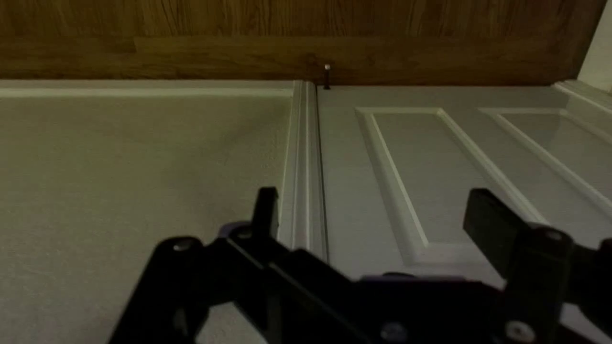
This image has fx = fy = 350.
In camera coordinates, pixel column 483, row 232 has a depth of 14.7 cm.
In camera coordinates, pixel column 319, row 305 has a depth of 8.2 cm.
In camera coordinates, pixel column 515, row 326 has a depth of 7.2 cm.
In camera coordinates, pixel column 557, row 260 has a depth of 10.0 cm.
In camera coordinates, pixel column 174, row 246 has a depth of 11.1 cm.
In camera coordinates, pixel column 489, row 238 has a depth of 14.1 cm.
